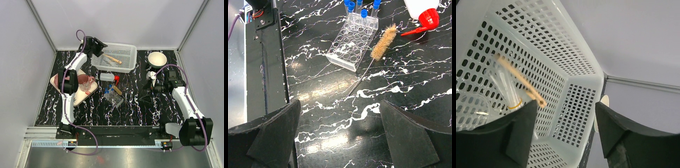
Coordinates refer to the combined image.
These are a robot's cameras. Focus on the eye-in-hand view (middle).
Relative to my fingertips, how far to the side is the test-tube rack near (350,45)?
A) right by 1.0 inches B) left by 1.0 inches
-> A
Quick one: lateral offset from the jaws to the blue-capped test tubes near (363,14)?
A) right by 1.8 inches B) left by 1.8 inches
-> A
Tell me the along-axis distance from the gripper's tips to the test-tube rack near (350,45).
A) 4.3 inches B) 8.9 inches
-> B
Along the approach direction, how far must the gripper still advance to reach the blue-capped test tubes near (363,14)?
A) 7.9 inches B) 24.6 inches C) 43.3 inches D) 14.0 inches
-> A
